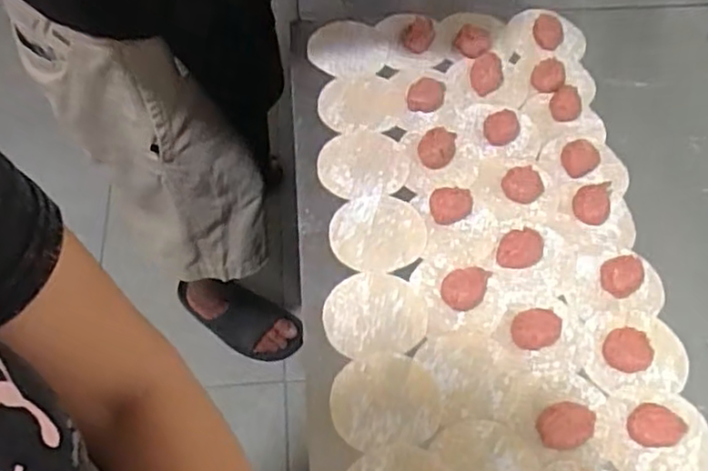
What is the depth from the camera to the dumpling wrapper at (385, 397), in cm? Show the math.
Edge pixels: (329, 405), (442, 405)
Actual span across the line of sight: about 8.8 cm
Span in the image = 442 - 329 = 113 px
Focal length: about 690 px
Depth = focal length * actual span / span in the image = 690 * 8.8 / 113 = 53.7 cm
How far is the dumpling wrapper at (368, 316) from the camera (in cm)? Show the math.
Edge pixels: (321, 317), (428, 317)
Actual span across the line of sight: about 8.9 cm
Span in the image = 428 - 321 = 107 px
Depth = focal length * actual span / span in the image = 690 * 8.9 / 107 = 57.4 cm
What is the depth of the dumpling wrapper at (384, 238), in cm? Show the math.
Edge pixels: (328, 234), (427, 234)
Actual span across the line of sight: about 9.0 cm
Span in the image = 427 - 328 = 99 px
Depth = focal length * actual span / span in the image = 690 * 9.0 / 99 = 62.7 cm
